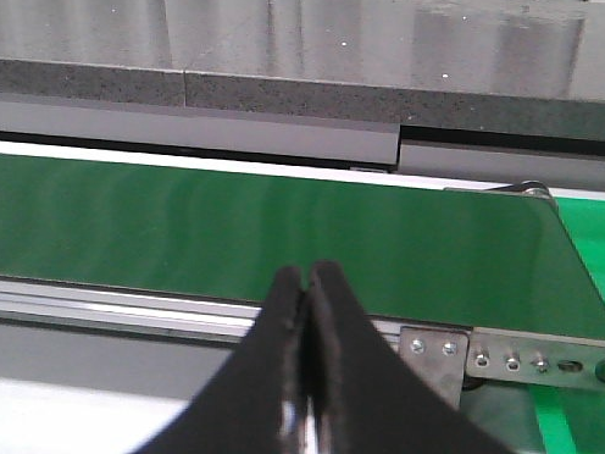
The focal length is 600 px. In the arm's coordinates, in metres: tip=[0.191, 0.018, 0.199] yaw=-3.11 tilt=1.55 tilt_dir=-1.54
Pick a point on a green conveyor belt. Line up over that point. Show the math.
Green conveyor belt: pixel (220, 236)
Spot straight below the gripper: below the picture
Error right in the picture ≈ -0.052 m
Error up in the picture ≈ 0.231 m
Picture right, in the arm's axes = (cos(yaw), sin(yaw)) = (cos(-3.11), sin(-3.11)) = (-1.000, -0.032)
Picture up, in the arm's axes = (-sin(yaw), cos(yaw)) = (0.032, -1.000)
Move = error right × picture right + error up × picture up = -0.052 × (-1.000, -0.032) + 0.231 × (0.032, -1.000) = (0.059, -0.229) m
Target = tip + move = (0.191, 0.018) + (0.059, -0.229) = (0.250, -0.211) m
Distance to move = √(0.059² + (-0.229)²) = 0.236 m
Lined up to begin with (within 0.02 m)? 0.236 ≥ 0.02, so no
